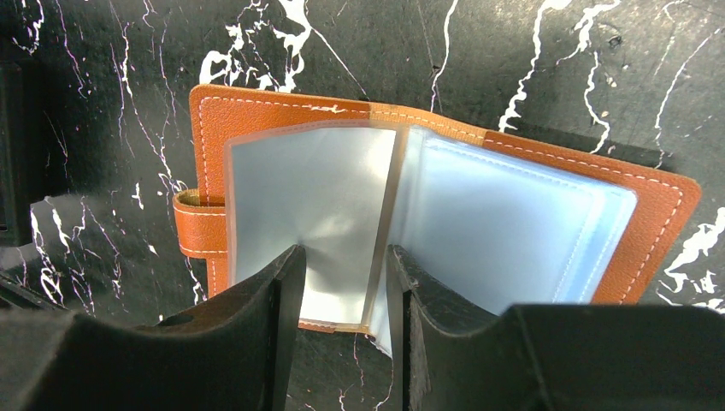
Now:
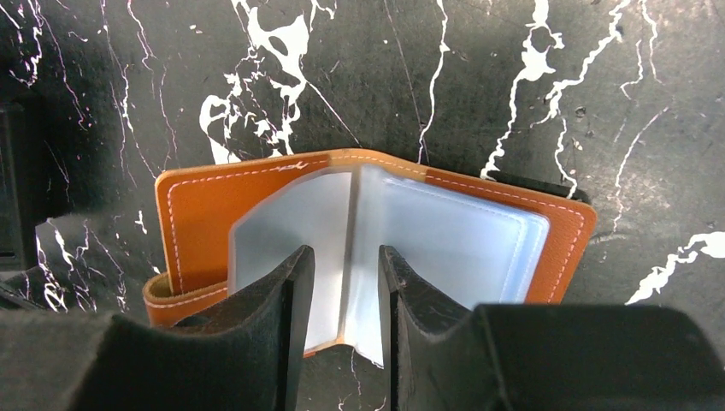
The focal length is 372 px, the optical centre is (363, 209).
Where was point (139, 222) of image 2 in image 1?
[136, 196]
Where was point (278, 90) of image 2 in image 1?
[281, 40]
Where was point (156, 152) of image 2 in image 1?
[155, 118]
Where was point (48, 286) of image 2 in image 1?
[44, 271]
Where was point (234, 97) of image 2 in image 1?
[236, 51]
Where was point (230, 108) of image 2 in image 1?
[231, 63]
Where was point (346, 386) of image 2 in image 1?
[348, 376]
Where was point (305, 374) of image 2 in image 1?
[304, 363]
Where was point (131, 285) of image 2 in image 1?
[126, 267]
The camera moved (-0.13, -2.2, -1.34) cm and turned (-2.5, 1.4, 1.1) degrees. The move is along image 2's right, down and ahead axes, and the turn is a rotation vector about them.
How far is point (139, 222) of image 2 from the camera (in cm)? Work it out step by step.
In image 1: (136, 196)
Lens distortion: small
Corrected for the turn = (136, 196) rotated by (2.5, -1.4, -1.1) degrees = (122, 184)
Parallax in y = 184 − 222 = -38 px
Pixels from centre = 184 − 209 = -25 px
Depth = (focal length × move down − pixels from centre × move ahead) / parallax = (372 × (-2.2) − (-25) × (-1.34)) / (-38) = (-818.4 − 33.5) / (-38) = -851.9 / (-38) = 22.4 cm
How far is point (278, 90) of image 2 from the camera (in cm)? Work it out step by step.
In image 1: (281, 40)
Lens distortion: small
Corrected for the turn = (281, 40) rotated by (2.5, -1.4, -1.1) degrees = (266, 21)
Parallax in y = 21 − 90 = -69 px
Pixels from centre = 21 − 209 = -188 px
Depth = (focal length × move down − pixels from centre × move ahead) / parallax = (372 × (-2.2) − (-188) × (-1.34)) / (-69) = (-818.4 − 251.92) / (-69) = -1070.32 / (-69) = 15.5 cm
